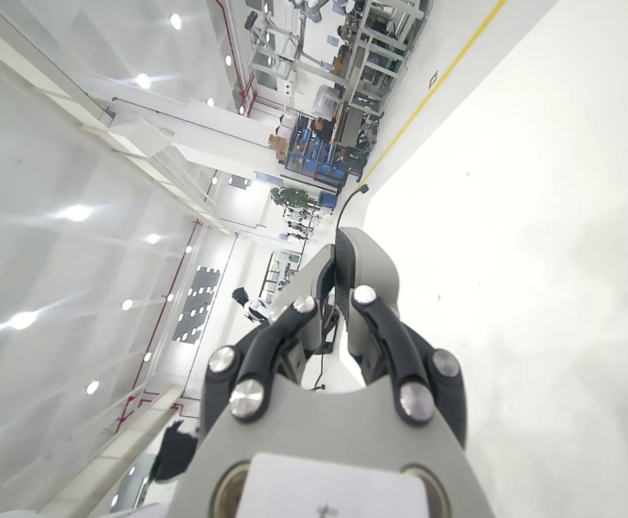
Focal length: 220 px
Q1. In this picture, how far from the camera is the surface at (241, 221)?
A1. 744.2cm

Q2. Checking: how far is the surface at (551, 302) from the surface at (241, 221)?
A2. 779.8cm

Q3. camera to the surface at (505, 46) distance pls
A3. 114.0cm

